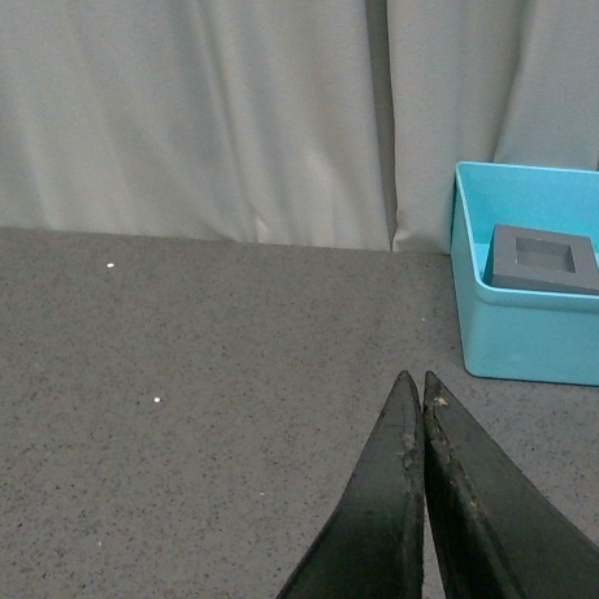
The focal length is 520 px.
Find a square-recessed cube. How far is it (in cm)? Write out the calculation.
Location: (534, 260)
Endpoints: (489, 255), (596, 264)
Size in pixels = sqrt((596 - 489)^2 + (264 - 255)^2) = 107 px
Physical size: about 9.3 cm
Distance = focal length * physical size / size in pixels = 520 * 9.3 / 107 = 45.2 cm
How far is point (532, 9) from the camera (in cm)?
45.8
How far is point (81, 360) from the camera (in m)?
0.454
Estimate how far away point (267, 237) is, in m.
0.616
